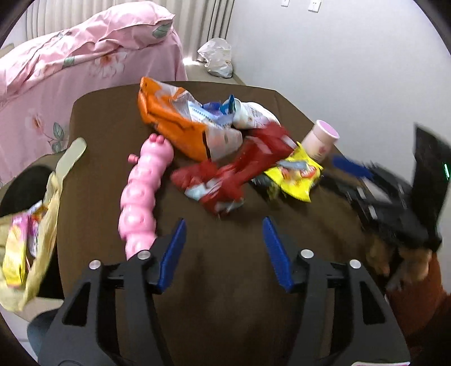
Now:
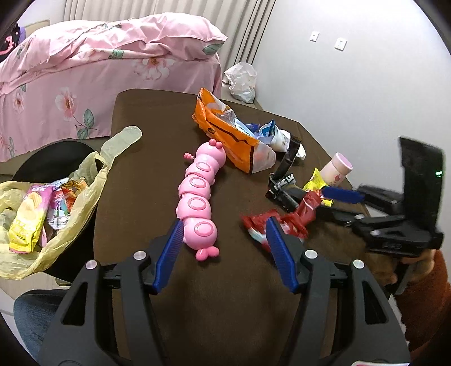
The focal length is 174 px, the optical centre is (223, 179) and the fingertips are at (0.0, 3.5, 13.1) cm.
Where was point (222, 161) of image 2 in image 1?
[169, 157]
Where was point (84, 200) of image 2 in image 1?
[45, 229]
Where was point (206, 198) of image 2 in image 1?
[148, 207]
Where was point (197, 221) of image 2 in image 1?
[136, 237]
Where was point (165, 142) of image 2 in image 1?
[113, 146]
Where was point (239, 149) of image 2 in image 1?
[189, 138]
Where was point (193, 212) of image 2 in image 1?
[131, 228]
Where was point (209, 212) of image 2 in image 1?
[150, 223]
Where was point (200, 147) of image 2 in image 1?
[143, 146]
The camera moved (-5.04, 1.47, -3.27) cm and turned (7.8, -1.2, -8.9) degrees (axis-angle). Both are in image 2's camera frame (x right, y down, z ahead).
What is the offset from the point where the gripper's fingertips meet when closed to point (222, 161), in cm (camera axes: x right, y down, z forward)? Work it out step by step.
Same point in image 1: (169, 157)
Lens distortion: small
Corrected for the turn = (169, 157) rotated by (-7.8, 1.2, 8.9) degrees = (176, 173)
Parallax in x = 176 - 222 = -46 px
Pixels from centre = 176 - 223 = -47 px
Depth = (focal length * move right - pixels from centre * move ahead) / parallax = (174 * (-5.04) - (-47) * (-3.27)) / (-46) = (-876.96 - 153.69) / (-46) = -1030.65 / (-46) = 22.4 cm
Right of the camera = (x - centre x) * depth / focal length = (222 - 223) * 22.4 / 174 = -0.1 cm
Down from the camera = (y - centre y) * depth / focal length = (161 - 179) * 22.4 / 174 = -2.3 cm
Offset = (right, down, depth) - fingertips = (-0.1, -2.3, 22.4) - (0.0, 3.5, 13.1) = (-0.1, -5.8, 9.3) cm
Would closing now pinch that exact spot? no
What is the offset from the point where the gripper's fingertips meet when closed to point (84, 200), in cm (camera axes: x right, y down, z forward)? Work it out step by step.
Same point in image 1: (45, 229)
Lens distortion: too large to triangulate
Depth by eye ≈ 12.5 cm
Right of the camera ≈ -13.3 cm
Down from the camera ≈ 2.0 cm
Offset = (right, down, depth) - fingertips = (-13.3, 2.0, 12.5) - (0.0, 3.5, 13.1) = (-13.3, -1.5, -0.6) cm
Would closing now pinch that exact spot? no
